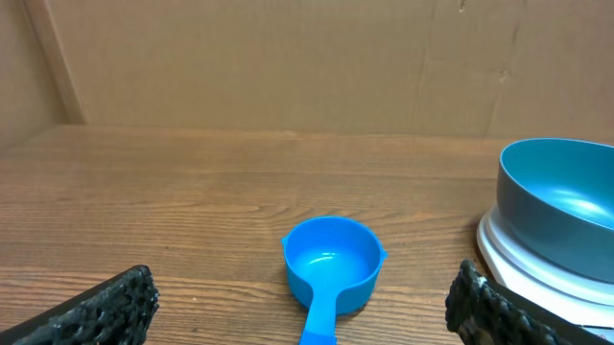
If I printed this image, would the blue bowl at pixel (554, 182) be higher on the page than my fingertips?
yes
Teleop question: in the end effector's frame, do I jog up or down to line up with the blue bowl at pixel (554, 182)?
down
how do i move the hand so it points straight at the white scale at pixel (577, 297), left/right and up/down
8.8 inches right and 5.2 inches down
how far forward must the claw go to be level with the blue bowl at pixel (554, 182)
9.4 inches
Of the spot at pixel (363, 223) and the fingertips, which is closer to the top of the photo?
the spot at pixel (363, 223)
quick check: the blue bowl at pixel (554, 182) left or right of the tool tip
right
